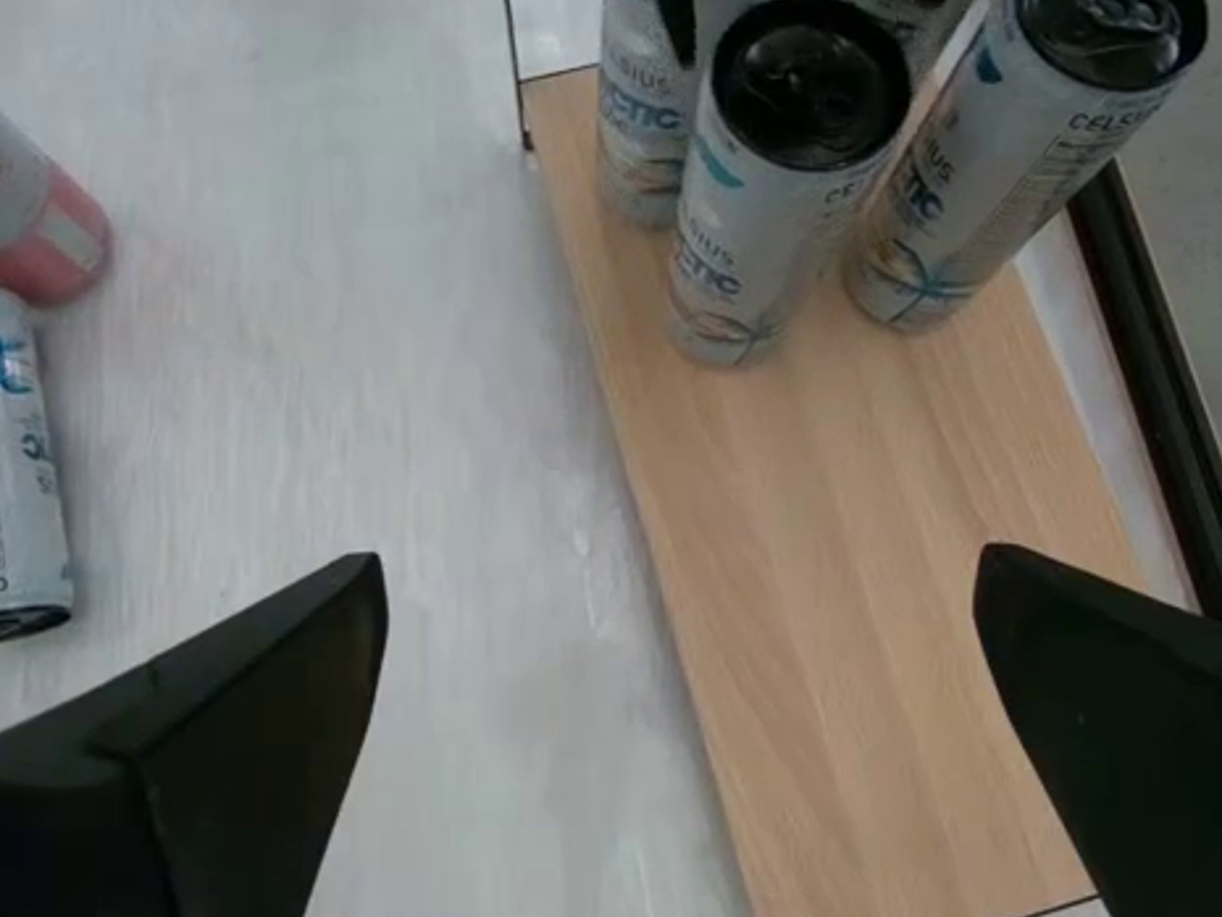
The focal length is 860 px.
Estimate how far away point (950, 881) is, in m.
0.327
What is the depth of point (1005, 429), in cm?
37.3
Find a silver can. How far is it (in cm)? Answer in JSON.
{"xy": [1078, 56], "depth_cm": 23.2}
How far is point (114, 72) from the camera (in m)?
0.462
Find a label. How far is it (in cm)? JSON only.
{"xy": [763, 211], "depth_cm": 24.7}
